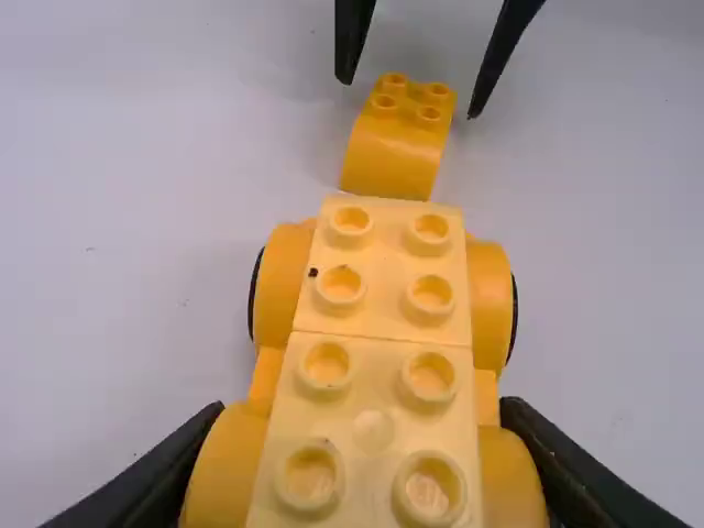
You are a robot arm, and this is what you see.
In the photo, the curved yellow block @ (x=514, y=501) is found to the right of the gripper.
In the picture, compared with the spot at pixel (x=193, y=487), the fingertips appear higher.
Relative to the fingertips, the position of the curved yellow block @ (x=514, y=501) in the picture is lower.
